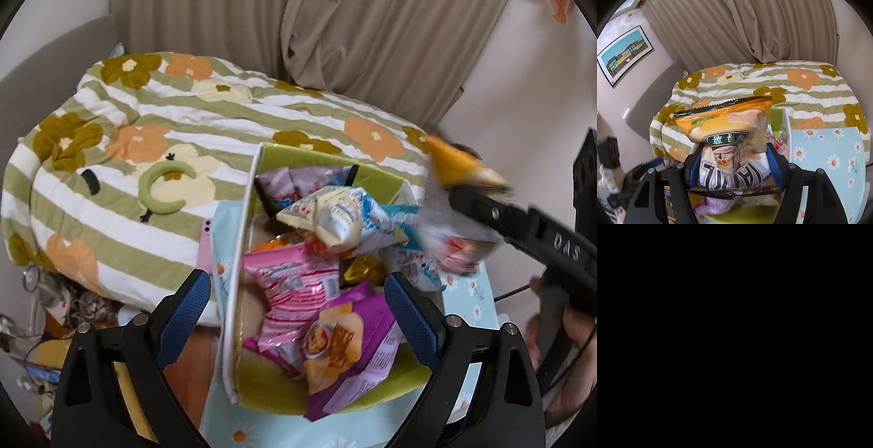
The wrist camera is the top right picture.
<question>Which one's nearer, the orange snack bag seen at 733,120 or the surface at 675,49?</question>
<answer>The nearer one is the orange snack bag seen at 733,120.</answer>
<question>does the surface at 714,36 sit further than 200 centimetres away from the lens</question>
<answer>no</answer>
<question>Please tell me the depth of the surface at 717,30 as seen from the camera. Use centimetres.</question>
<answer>Roughly 86.5 centimetres.</answer>
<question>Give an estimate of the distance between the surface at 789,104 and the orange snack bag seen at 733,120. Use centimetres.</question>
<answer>I'd say 62.5 centimetres.</answer>
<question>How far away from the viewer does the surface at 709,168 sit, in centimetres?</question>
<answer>8.1 centimetres, roughly.</answer>
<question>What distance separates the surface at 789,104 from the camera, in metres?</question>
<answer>That's 0.602 metres.</answer>
